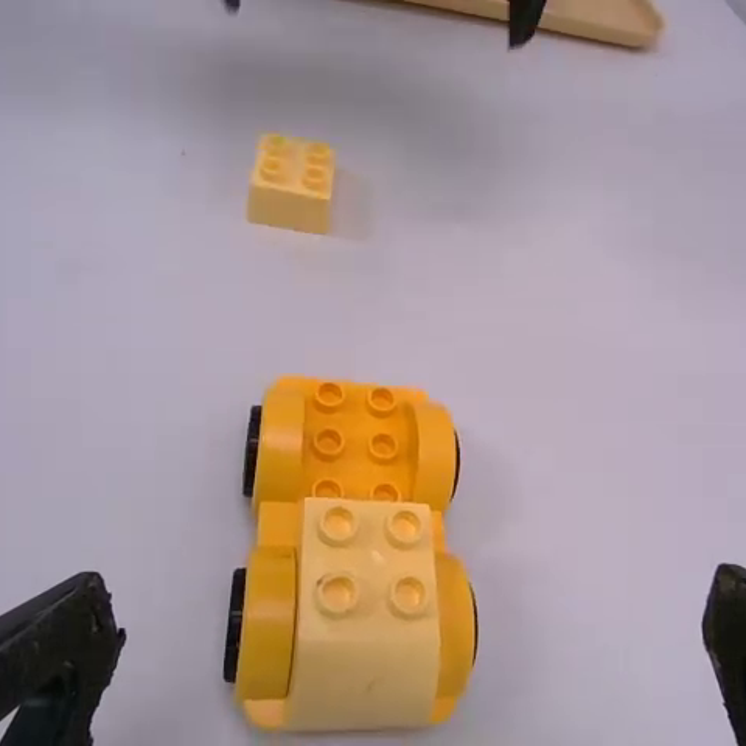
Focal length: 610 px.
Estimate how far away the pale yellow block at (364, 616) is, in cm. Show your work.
True size ≈ 3.2 cm
Edges: (299, 613), (439, 620)
Size in pixels = √((439 - 299)² + (620 - 613)²) = 140 px
Distance = focal length · true size / size in pixels = 610 · 3.2 / 140 = 13.9 cm
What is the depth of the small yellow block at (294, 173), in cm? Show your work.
True size ≈ 3.9 cm
Edges: (285, 228), (301, 139)
Size in pixels = √((301 - 285)² + (228 - 139)²) = 90 px
Distance = focal length · true size / size in pixels = 610 · 3.9 / 90 = 26.4 cm
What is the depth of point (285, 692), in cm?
13.6
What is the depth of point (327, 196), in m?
0.243
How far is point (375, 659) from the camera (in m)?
0.133
